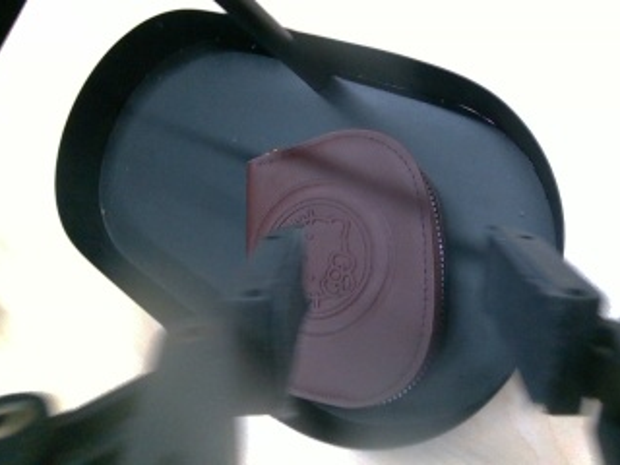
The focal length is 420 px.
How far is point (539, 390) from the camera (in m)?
0.08
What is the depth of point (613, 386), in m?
0.06
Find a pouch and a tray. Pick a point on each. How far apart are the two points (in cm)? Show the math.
Pouch: pixel (353, 262), depth ≈ 16.0 cm
Tray: pixel (142, 146), depth ≈ 27.3 cm
Offset across the image ≈ 15.4 cm
Depth offset = 27.3 - 16.0 = 11.3 cm
Total distance = sqrt(offset across the image^2 + depth offset^2) = sqrt(15.4^2 + 11.3^2) = 19.1 cm
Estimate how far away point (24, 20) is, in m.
0.37
